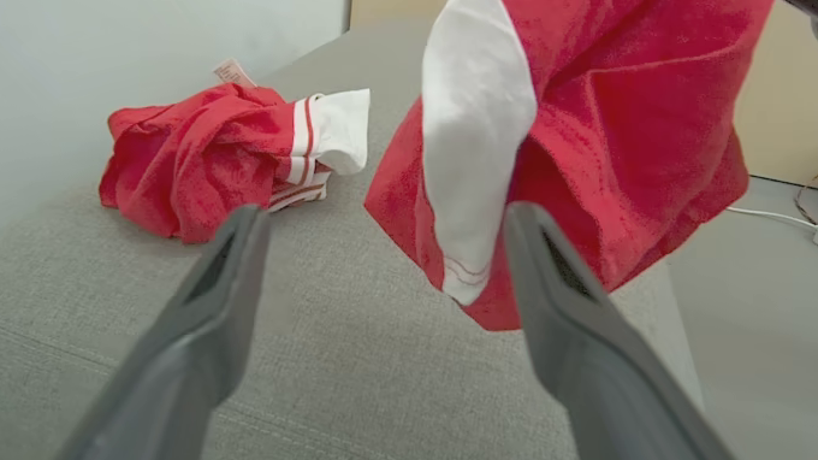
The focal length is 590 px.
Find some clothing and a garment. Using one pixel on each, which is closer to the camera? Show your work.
Clothing: at (227, 149), depth ≈ 39.9 cm
Garment: at (602, 17), depth ≈ 16.9 cm
Depths: 16.9 < 39.9
Closer: garment
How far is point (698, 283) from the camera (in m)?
1.084
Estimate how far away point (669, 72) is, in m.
0.167
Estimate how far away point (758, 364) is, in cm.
89.4
